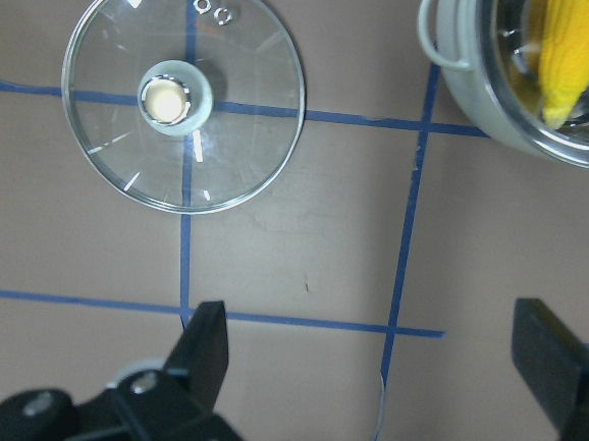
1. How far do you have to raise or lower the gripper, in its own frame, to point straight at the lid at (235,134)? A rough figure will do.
3cm up
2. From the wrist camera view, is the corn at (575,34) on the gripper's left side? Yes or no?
No
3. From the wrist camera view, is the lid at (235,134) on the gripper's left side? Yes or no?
Yes
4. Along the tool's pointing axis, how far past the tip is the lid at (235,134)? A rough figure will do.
34cm
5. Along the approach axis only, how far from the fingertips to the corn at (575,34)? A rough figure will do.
25cm
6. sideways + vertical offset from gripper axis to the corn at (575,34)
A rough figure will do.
17cm right and 12cm up
